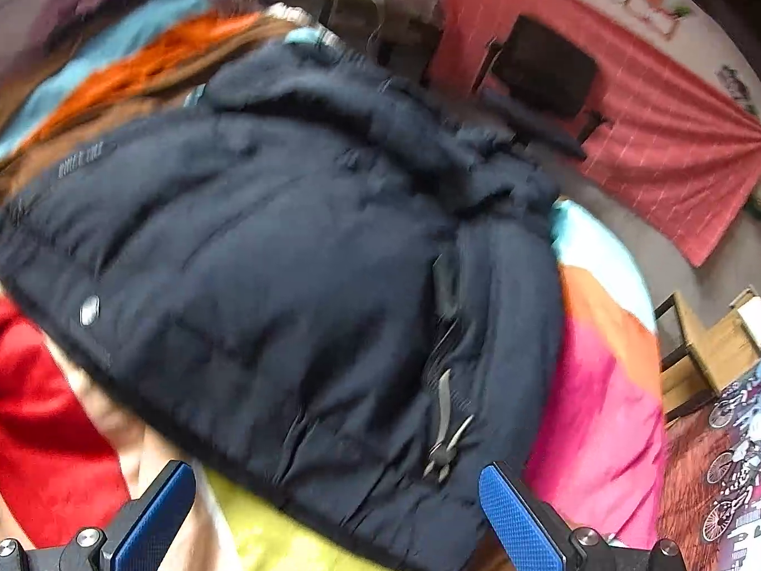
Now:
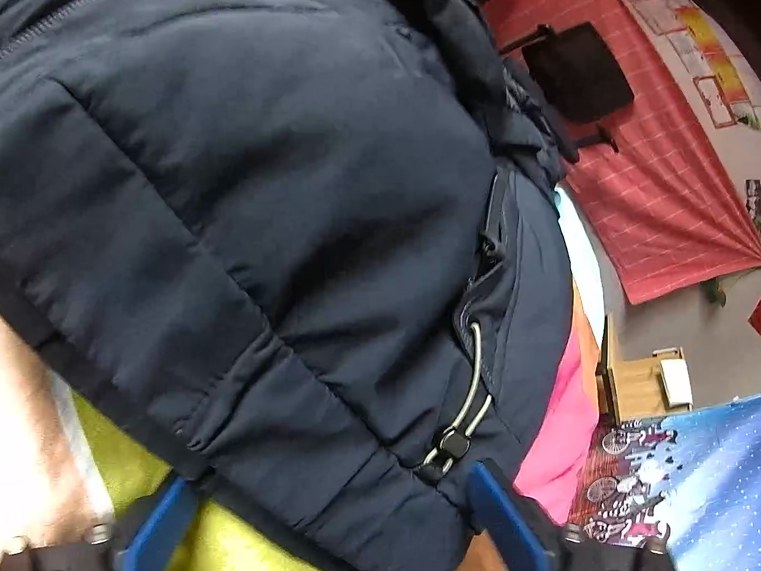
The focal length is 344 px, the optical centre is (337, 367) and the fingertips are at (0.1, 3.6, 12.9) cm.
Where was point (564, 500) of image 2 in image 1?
[635, 493]
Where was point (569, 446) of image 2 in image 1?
[628, 439]
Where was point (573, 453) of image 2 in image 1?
[635, 445]
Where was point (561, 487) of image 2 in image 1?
[630, 480]
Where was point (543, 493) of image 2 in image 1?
[608, 490]
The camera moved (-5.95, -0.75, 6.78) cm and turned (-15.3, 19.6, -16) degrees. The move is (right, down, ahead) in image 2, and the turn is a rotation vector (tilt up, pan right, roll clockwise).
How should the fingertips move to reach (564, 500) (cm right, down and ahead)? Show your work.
In image 1: (635, 493)
Lens distortion: too large to triangulate
Depth ≈ 25.3 cm
Right of the camera ≈ 21.3 cm
Down from the camera ≈ 12.5 cm
Offset = (right, down, depth) - fingertips = (21.3, 12.5, 25.3) - (0.1, 3.6, 12.9) = (21.2, 8.9, 12.4) cm
Between the fingers? no
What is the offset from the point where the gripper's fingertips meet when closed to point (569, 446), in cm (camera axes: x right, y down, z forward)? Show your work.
In image 1: (628, 439)
Lens distortion: too large to triangulate
Depth ≈ 25.7 cm
Right of the camera ≈ 21.3 cm
Down from the camera ≈ 7.3 cm
Offset = (right, down, depth) - fingertips = (21.3, 7.3, 25.7) - (0.1, 3.6, 12.9) = (21.2, 3.7, 12.8) cm
Between the fingers? no
